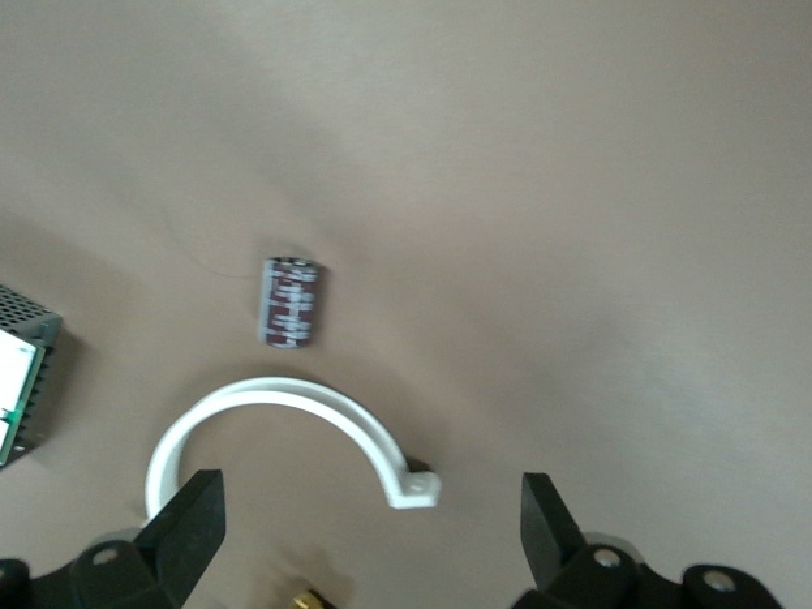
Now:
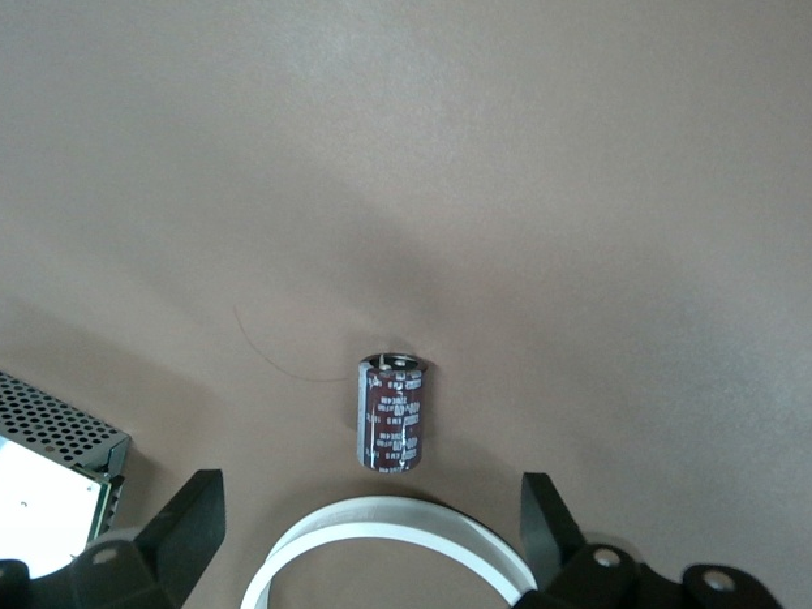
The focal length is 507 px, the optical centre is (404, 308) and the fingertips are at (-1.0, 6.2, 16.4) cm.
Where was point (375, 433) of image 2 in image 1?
[272, 314]
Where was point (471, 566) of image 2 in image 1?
[344, 429]
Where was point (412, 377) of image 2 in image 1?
[308, 272]
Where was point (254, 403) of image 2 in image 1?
[175, 291]
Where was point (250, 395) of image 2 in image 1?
[172, 284]
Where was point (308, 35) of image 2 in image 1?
out of view
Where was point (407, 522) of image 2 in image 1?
[297, 393]
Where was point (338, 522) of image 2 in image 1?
[241, 391]
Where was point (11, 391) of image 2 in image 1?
out of view
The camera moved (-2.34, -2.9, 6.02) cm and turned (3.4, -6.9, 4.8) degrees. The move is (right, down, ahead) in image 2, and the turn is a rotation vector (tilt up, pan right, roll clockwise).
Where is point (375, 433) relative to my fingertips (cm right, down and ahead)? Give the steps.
Same point in image 1: (272, 314)
Lens distortion: small
With the camera's turn undone = (272, 314) rotated by (-3.4, 6.9, -4.8) degrees = (337, 352)
Disparity in y = 352 - 433 = -81 px
Pixels from centre = 352 - 308 = 44 px
Depth = (focal length * move down - pixels from centre * move ahead) / disparity = (507 * (-2.9) - 44 * 6.02) / (-81) = (-1470.3 - 264.88) / (-81) = -1735.18 / (-81) = 21.4 cm
Right of the camera = (x - centre x) * depth / focal length = (375 - 404) * 21.4 / 507 = -1.2 cm
Down from the camera = (y - centre y) * depth / focal length = (433 - 308) * 21.4 / 507 = 5.3 cm
Offset = (right, down, depth) - fingertips = (-1.2, 5.3, 21.4) - (-1.0, 6.2, 16.4) = (-0.2, -0.9, 5.0) cm
Would the fingertips close on that exact spot? no
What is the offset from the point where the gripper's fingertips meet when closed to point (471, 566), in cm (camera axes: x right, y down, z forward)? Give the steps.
Same point in image 1: (344, 429)
Lens distortion: small
With the camera's turn undone = (344, 429) rotated by (-3.4, 6.9, -4.8) degrees = (416, 463)
Disparity in y = 463 - 566 = -103 px
Pixels from centre = 463 - 308 = 155 px
Depth = (focal length * move down - pixels from centre * move ahead) / disparity = (507 * (-2.9) - 155 * 6.02) / (-103) = (-1470.3 - 933.1) / (-103) = -2403.4 / (-103) = 23.3 cm
Right of the camera = (x - centre x) * depth / focal length = (471 - 404) * 23.3 / 507 = 3.1 cm
Down from the camera = (y - centre y) * depth / focal length = (566 - 308) * 23.3 / 507 = 11.9 cm
Offset = (right, down, depth) - fingertips = (3.1, 11.9, 23.3) - (-1.0, 6.2, 16.4) = (4.1, 5.7, 6.9) cm
Would the fingertips close on that exact spot? no
